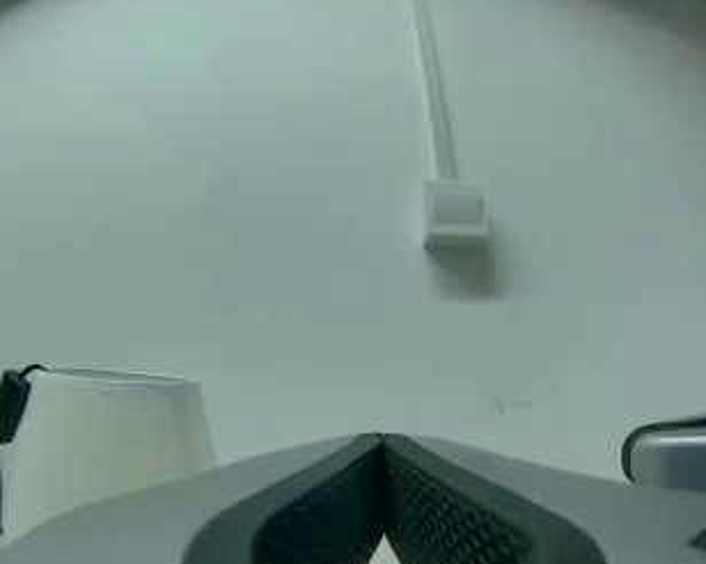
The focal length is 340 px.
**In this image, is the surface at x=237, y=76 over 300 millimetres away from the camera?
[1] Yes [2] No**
1

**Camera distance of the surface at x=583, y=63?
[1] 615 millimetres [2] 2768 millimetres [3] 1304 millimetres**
1

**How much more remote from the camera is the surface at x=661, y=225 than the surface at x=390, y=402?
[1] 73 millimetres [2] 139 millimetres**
1

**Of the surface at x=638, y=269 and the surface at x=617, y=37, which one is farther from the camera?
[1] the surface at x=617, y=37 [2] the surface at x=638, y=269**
1

